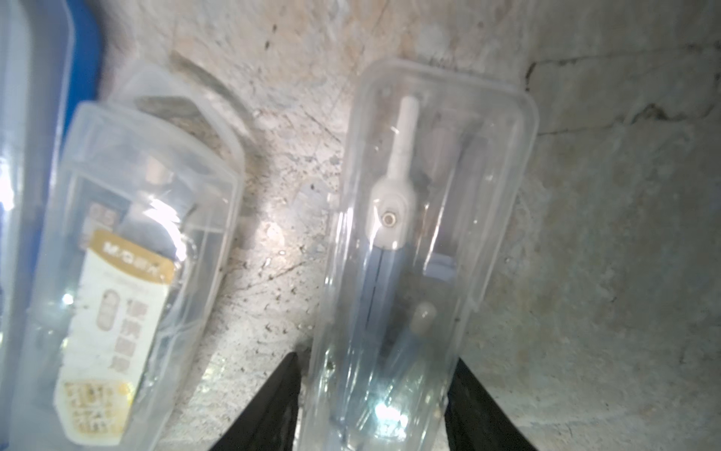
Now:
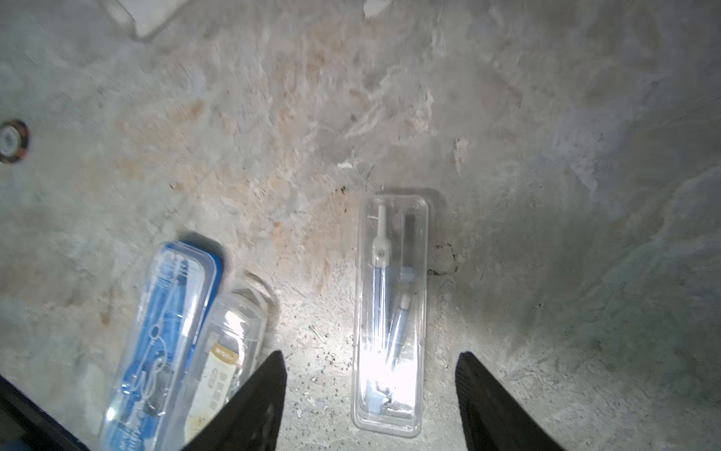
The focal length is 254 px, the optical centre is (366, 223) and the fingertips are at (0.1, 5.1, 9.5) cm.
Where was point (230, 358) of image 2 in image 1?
[150, 269]
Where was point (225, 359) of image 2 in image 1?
[135, 270]
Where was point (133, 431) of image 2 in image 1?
out of view
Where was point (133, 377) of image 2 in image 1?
out of view
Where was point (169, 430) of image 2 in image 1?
[21, 406]
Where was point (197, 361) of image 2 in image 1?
[60, 269]
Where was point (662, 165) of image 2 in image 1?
out of view
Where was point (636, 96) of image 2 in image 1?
out of view
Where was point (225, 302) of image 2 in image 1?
[127, 128]
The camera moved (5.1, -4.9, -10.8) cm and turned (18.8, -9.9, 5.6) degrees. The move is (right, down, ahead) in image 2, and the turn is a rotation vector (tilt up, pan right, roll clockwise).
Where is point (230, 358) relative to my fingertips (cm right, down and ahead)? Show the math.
In image 1: (150, 269)
Lens distortion: small
Without the rotation = (150, 269) rotated by (-18.8, 9.9, -5.6) degrees = (205, 372)
Parallax in x = 205 − 230 = -25 px
Pixels from centre = 205 − 366 = -161 px
Depth = (focal length × move right − pixels from centre × move ahead) / parallax = (254 × 5.1 − (-161) × (-10.8)) / (-25) = (1295.4 − 1738.8) / (-25) = -443.4 / (-25) = 17.7 cm
Right of the camera ≈ -9.6 cm
Down from the camera ≈ 8.8 cm
From the fingertips = (right, down, depth) − fingertips = (-9.6, 8.8, 17.7) − (0.1, 5.1, 9.5) = (-9.7, 3.7, 8.2) cm
Between the fingers? no
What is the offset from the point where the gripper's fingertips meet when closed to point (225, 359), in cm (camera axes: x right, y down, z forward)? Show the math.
In image 1: (135, 270)
Lens distortion: small
Without the rotation = (135, 270) rotated by (-18.8, 9.9, -5.6) degrees = (191, 373)
Parallax in x = 191 − 225 = -34 px
Pixels from centre = 191 − 366 = -175 px
Depth = (focal length × move right − pixels from centre × move ahead) / parallax = (254 × 5.1 − (-175) × (-10.8)) / (-34) = (1295.4 − 1890) / (-34) = -594.6 / (-34) = 17.5 cm
Right of the camera ≈ -9.8 cm
Down from the camera ≈ 8.8 cm
From the fingertips = (right, down, depth) − fingertips = (-9.8, 8.8, 17.5) − (0.1, 5.1, 9.5) = (-9.9, 3.7, 8.0) cm
Between the fingers? no
